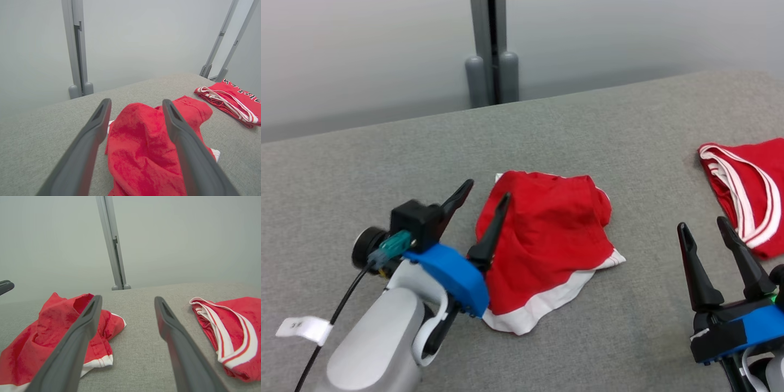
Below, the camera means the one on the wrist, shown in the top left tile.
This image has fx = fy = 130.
### Which of the garment at column 143, row 152 and the spot at column 78, row 164 is at the front, depth-wise? Tell me briefly.
the spot at column 78, row 164

### Which of the spot at column 154, row 176 and the spot at column 18, row 25 is at the front, depth-wise? Tell me briefly.
the spot at column 154, row 176

### Which of the spot at column 61, row 34 and the spot at column 90, row 55 is at the front, depth-wise? Tell me briefly.
the spot at column 61, row 34

### Which of the spot at column 95, row 32 and the spot at column 156, row 27 is at the front, depth-wise? Tell me briefly.
the spot at column 95, row 32

### Work out how far the spot at column 78, row 164 is from the garment at column 143, row 152. Tell me briefly.
Roughly 12.5 centimeters.

